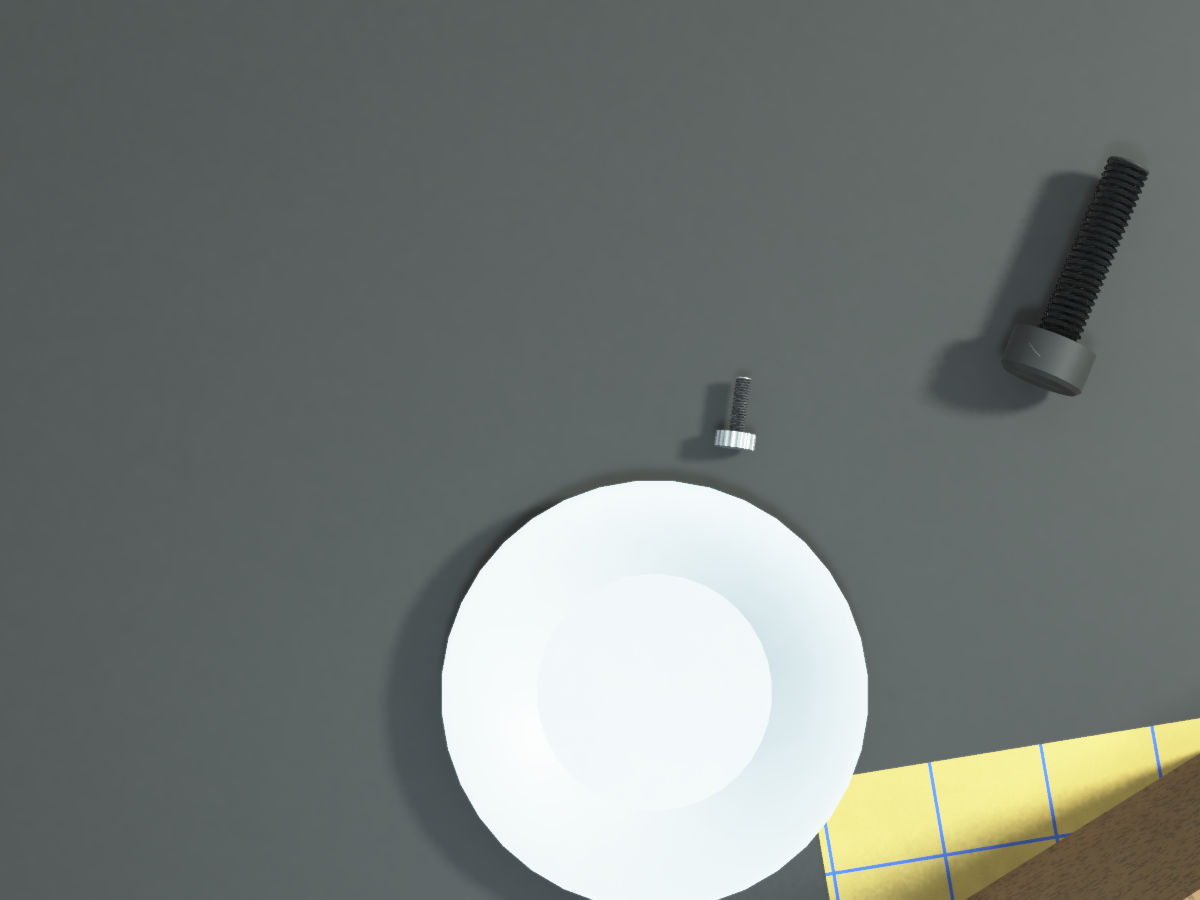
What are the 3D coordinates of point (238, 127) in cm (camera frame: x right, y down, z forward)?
(-13.1, -11.7, 84.4)

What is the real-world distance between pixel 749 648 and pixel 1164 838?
0.163m

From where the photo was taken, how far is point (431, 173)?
842 millimetres

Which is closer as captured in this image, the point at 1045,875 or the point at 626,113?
the point at 1045,875

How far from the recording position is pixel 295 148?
844 mm

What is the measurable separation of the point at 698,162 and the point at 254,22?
0.170 m

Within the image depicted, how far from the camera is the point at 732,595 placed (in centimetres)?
82.6

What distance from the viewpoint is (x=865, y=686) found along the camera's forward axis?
2.667ft

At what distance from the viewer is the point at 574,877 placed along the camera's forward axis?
31.93 inches

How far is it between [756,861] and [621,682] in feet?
0.258

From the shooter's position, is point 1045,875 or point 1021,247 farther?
point 1021,247

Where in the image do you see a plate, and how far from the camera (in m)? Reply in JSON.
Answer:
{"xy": [654, 693], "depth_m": 0.826}

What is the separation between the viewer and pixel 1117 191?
0.818 m

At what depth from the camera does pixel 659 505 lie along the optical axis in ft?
2.688

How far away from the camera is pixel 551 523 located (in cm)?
81.8

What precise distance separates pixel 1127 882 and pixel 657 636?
0.194 meters

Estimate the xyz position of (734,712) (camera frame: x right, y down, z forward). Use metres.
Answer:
(0.048, 0.093, 0.825)
